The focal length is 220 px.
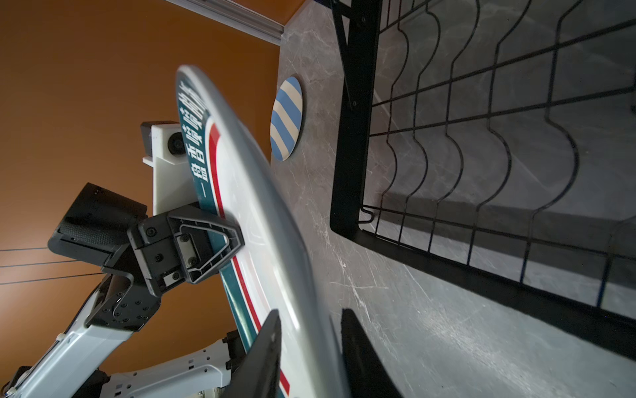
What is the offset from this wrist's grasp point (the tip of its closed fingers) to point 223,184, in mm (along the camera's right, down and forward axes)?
(-70, -58, 82)

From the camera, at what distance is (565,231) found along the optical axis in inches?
6.43

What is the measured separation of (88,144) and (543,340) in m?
0.856

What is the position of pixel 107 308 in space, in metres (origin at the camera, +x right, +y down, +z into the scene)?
(-0.236, 0.123, 0.258)

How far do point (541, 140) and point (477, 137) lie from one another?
0.045 m

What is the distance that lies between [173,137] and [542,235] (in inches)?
12.58

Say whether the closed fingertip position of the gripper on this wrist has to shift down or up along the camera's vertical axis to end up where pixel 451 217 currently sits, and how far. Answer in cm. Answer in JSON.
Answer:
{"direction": "up", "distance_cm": 2.8}

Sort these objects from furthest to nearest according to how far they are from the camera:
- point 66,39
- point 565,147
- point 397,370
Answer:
point 66,39 → point 397,370 → point 565,147

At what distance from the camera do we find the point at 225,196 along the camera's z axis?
7.17 inches

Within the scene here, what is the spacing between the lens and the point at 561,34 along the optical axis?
0.544 feet

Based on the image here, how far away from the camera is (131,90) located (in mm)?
579

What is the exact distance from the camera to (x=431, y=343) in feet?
0.815

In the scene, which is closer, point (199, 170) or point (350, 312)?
point (350, 312)

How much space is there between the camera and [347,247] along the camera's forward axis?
1.233 ft

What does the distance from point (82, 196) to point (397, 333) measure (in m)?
0.390

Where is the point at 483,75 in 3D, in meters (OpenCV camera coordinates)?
(0.161, -0.104, 0.208)

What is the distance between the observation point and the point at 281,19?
673mm

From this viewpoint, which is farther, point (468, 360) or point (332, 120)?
point (332, 120)

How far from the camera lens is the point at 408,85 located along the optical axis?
281 mm

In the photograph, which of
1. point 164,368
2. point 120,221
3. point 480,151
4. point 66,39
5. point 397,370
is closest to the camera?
point 480,151

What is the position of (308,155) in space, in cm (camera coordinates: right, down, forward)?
(-0.7, -8.2, 50.4)

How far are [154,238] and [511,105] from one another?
0.331m

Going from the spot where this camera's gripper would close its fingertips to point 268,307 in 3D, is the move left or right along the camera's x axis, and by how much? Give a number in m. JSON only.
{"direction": "left", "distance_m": 0.032}

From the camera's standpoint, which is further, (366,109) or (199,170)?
(366,109)

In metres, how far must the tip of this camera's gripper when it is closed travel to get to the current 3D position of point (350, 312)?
0.017

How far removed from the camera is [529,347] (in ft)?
0.591

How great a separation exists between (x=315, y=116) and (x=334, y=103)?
68 millimetres
